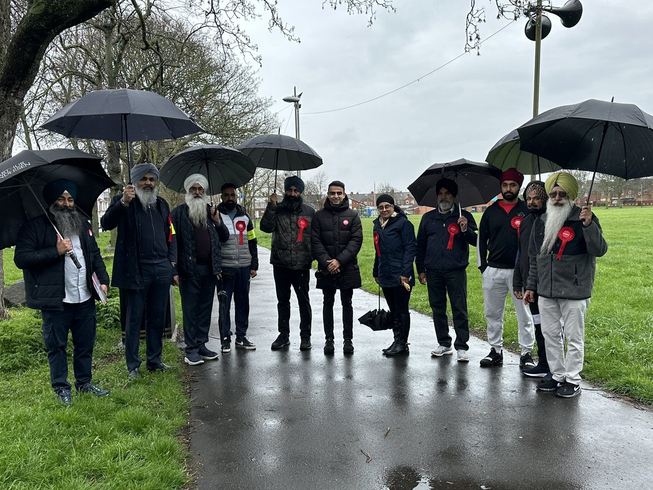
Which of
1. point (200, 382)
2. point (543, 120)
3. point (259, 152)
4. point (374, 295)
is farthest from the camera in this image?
point (374, 295)

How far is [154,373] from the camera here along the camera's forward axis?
5578 mm

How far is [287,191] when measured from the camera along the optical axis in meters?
6.69

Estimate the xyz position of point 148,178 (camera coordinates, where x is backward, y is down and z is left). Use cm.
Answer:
(-538, -69, 187)

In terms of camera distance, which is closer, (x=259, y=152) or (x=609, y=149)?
(x=609, y=149)

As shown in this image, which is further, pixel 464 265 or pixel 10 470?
pixel 464 265

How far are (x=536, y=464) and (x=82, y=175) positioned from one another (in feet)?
15.0

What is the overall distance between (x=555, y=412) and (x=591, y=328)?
320 centimetres

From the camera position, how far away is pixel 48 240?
4.50 metres

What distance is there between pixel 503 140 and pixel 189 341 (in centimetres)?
436

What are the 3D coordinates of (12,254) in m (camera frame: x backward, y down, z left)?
(-25.81, 0.48, 15.85)

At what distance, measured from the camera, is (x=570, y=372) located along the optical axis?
4844 mm

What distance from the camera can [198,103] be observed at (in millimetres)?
16328

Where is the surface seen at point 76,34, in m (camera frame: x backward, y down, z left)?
(-14.79, -6.09, 7.21)

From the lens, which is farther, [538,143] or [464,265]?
[464,265]

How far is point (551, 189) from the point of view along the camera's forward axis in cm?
489

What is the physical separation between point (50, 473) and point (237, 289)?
12.0 feet

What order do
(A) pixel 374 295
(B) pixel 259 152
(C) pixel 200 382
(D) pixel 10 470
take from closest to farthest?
1. (D) pixel 10 470
2. (C) pixel 200 382
3. (B) pixel 259 152
4. (A) pixel 374 295

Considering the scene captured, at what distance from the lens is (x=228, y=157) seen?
21.5 feet

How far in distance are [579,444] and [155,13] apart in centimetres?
1242

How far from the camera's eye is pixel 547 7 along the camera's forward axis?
672cm

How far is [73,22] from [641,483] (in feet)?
22.7

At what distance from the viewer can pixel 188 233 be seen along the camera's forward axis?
6.03 meters
